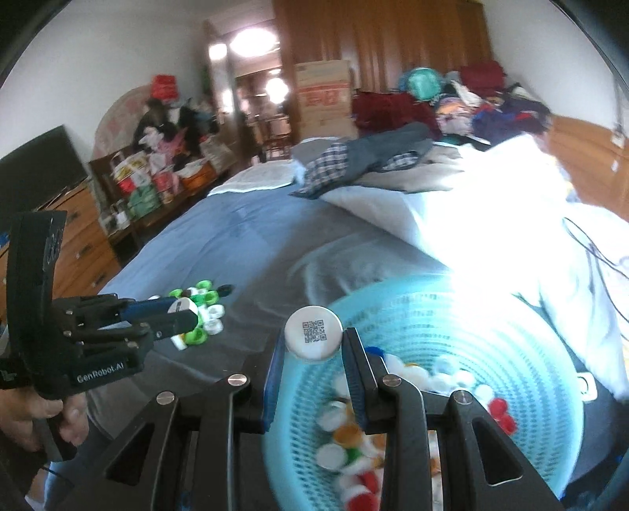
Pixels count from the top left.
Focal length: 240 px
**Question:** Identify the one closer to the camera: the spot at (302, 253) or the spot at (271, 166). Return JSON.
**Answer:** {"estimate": "spot at (302, 253)"}

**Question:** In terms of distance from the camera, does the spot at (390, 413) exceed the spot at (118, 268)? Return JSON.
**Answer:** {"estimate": false}

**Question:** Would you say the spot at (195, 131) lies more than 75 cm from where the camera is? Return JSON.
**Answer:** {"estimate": true}

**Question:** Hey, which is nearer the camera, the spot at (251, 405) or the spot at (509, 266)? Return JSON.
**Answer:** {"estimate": "spot at (251, 405)"}

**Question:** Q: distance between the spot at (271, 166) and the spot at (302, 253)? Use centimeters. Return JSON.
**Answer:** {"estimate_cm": 88.5}

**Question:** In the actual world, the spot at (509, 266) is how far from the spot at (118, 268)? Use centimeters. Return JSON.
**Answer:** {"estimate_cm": 160.9}

